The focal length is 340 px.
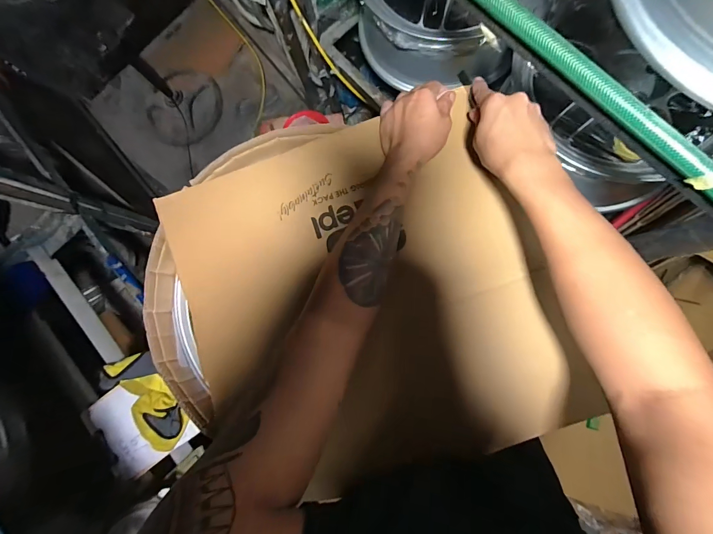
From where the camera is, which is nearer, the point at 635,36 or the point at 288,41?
the point at 635,36

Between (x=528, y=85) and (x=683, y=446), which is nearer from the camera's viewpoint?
(x=683, y=446)

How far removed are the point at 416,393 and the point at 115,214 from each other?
1.259m

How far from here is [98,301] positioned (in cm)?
164.1

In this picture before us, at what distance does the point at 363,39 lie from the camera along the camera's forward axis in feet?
3.214

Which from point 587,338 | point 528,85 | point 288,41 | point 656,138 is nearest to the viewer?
point 587,338

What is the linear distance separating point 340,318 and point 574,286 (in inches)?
9.11

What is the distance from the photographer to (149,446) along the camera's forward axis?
93.1cm

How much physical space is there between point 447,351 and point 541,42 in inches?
15.37

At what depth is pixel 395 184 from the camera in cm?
43.2

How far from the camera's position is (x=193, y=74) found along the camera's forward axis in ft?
6.395

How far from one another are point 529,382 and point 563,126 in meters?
0.548

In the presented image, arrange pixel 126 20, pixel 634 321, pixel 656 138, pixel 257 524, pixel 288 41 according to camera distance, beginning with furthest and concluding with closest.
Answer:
pixel 126 20 → pixel 288 41 → pixel 656 138 → pixel 634 321 → pixel 257 524

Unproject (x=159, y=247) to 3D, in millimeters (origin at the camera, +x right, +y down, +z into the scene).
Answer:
(-309, -30, 538)

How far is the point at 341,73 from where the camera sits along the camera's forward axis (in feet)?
3.301

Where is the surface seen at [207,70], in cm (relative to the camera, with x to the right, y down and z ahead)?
(-85.1, -111.9, 195.7)

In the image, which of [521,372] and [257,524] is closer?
[257,524]

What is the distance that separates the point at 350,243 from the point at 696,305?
1.871m

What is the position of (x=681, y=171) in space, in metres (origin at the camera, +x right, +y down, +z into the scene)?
(0.344, -0.101, 0.363)

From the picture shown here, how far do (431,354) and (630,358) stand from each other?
23.3 centimetres

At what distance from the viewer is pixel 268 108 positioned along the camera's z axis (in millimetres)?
1795

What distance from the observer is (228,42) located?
191.7cm

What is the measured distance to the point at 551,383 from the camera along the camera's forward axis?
16.57 inches
